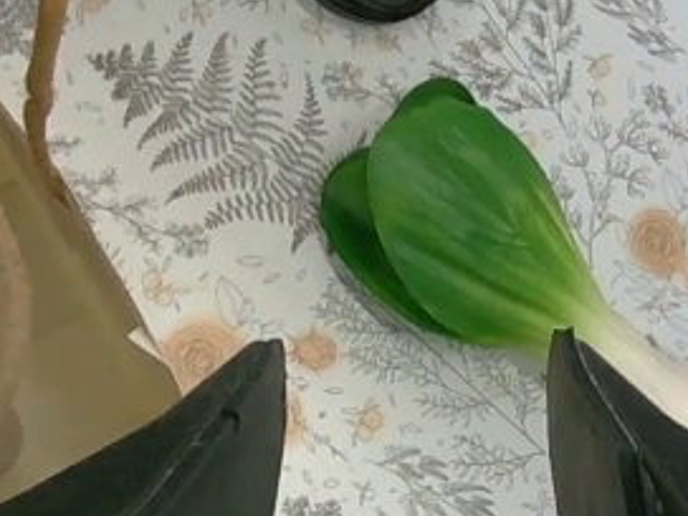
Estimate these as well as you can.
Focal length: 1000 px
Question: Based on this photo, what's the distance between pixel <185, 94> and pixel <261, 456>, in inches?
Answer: They're about 15.9 inches apart.

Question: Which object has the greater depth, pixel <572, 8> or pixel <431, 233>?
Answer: Pixel <572, 8> is the more distant one.

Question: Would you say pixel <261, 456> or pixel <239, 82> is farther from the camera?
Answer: Pixel <239, 82> sits farther back.

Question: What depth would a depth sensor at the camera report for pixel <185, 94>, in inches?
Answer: I'd estimate 20.2 inches.

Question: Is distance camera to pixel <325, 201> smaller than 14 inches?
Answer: No

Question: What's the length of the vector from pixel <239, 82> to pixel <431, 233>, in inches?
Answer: Roughly 5.4 inches in a straight line.

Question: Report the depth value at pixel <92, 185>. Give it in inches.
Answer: Somewhere near 19.5 inches.

